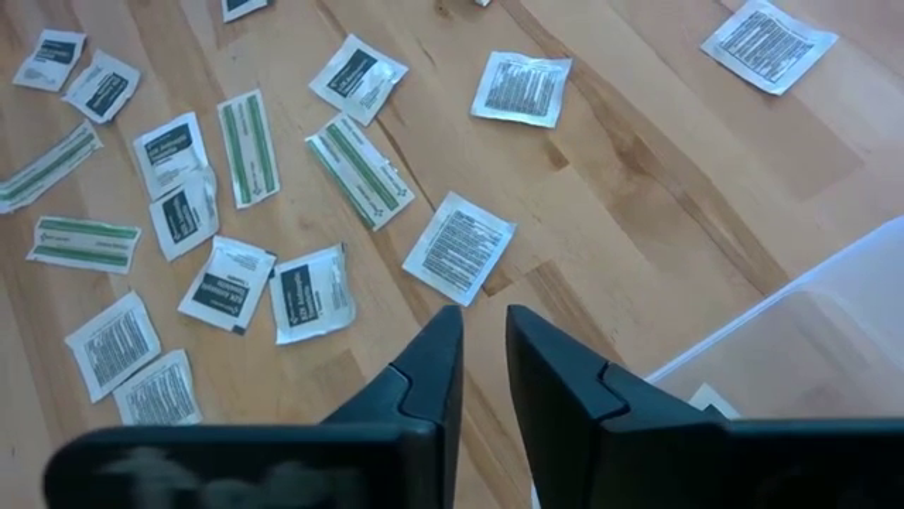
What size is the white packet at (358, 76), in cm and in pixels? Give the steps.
Real size ≈ 5.2 cm
Edges: (336, 108), (377, 51)
Size in the image = √((377 − 336)² + (108 − 51)²) = 70 px
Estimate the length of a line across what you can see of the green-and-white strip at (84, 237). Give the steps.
Real size ≈ 3.5 cm
Edges: (81, 267), (87, 221)
Size in the image = √((87 − 81)² + (267 − 221)²) = 46 px
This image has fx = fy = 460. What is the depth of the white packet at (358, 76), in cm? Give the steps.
Distance from the camera = focal length × real size ÷ size in the image = 460 × 5.2 ÷ 70 = 34.2 cm
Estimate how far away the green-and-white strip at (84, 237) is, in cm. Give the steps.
Distance from the camera = focal length × real size ÷ size in the image = 460 × 3.5 ÷ 46 = 35.0 cm
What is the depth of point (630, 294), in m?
0.258
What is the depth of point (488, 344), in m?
0.265
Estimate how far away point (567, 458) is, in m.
0.071
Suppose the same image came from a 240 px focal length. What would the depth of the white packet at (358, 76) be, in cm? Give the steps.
Distance from the camera = focal length × real size ÷ size in the image = 240 × 5.2 ÷ 70 = 17.8 cm
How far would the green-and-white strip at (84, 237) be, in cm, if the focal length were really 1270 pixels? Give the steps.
Distance from the camera = focal length × real size ÷ size in the image = 1270 × 3.5 ÷ 46 = 96.6 cm
